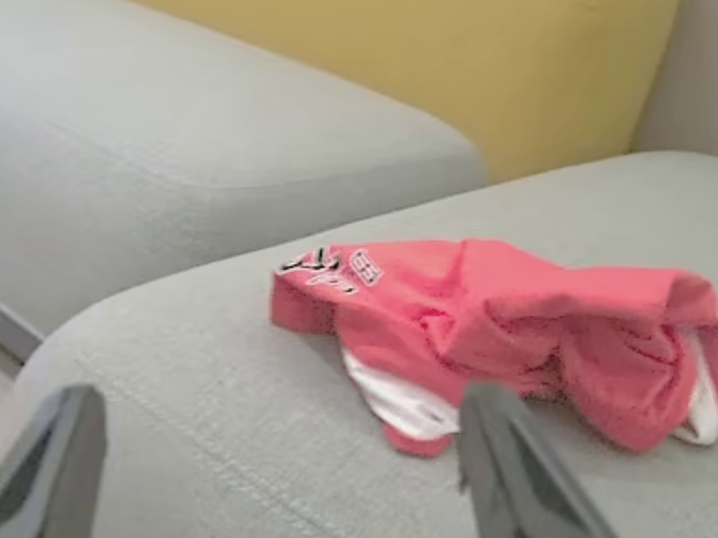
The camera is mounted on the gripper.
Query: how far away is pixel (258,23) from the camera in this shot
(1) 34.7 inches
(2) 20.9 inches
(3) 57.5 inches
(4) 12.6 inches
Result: (3)
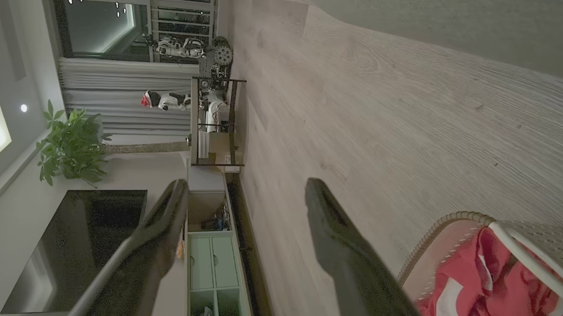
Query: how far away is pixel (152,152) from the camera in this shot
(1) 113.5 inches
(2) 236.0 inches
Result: (1)
